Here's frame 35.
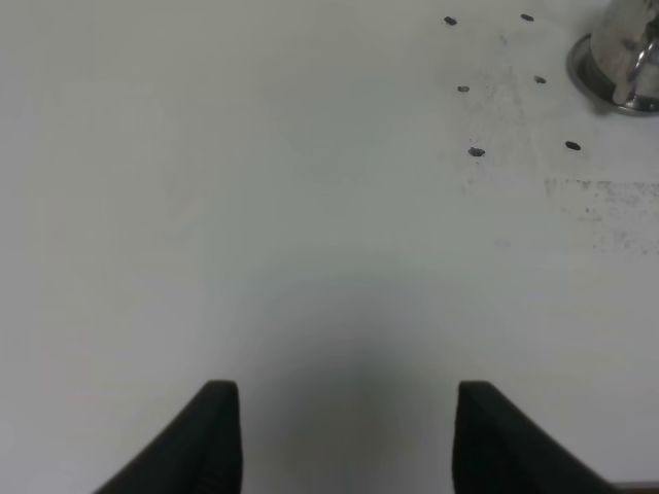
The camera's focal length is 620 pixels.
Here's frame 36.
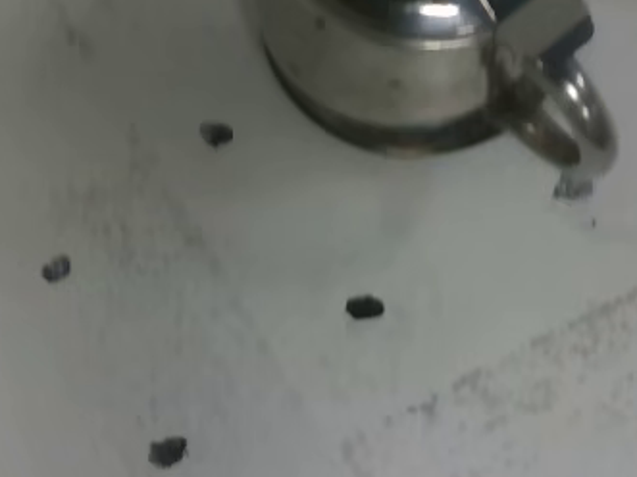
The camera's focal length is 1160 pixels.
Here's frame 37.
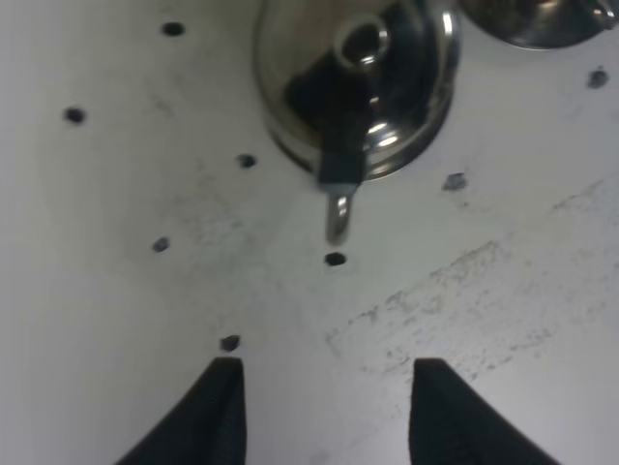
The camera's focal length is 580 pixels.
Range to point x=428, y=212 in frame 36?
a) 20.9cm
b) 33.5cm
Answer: b
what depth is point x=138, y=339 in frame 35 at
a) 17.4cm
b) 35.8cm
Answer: b
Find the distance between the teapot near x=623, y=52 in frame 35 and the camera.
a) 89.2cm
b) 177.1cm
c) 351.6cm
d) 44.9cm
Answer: d
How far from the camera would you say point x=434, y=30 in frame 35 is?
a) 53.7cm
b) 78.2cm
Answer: a
